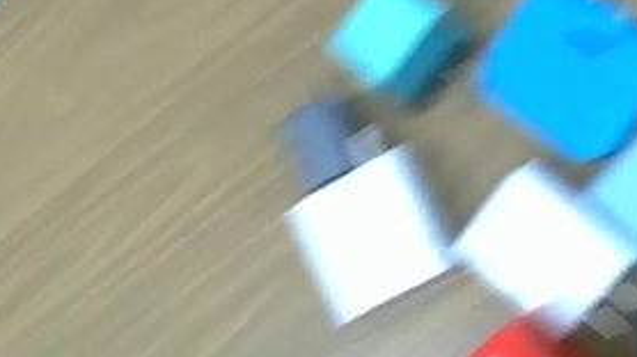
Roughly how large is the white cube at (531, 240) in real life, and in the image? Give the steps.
Actual size ≈ 6.0 cm
Opposite edges: (486, 199), (600, 301)
Size in pixels = √((600 − 486)² + (301 − 199)²) = 153 px
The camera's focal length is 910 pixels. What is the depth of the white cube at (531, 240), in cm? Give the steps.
Distance = focal length × actual size / size in pixels = 910 × 6.0 / 153 = 35.7 cm
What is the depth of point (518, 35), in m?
0.360
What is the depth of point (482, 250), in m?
0.364
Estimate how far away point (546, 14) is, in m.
0.357
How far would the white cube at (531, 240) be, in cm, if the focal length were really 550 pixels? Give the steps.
Distance = focal length × actual size / size in pixels = 550 × 6.0 / 153 = 21.6 cm
